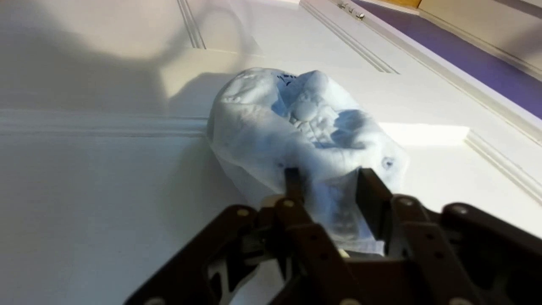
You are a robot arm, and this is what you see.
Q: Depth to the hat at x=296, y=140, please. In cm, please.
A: Around 17.2 cm.
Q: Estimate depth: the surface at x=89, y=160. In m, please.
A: Looks like 0.256 m.
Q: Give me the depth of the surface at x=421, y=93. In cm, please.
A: Its depth is about 52.7 cm.
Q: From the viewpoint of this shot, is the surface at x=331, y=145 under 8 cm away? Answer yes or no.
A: no
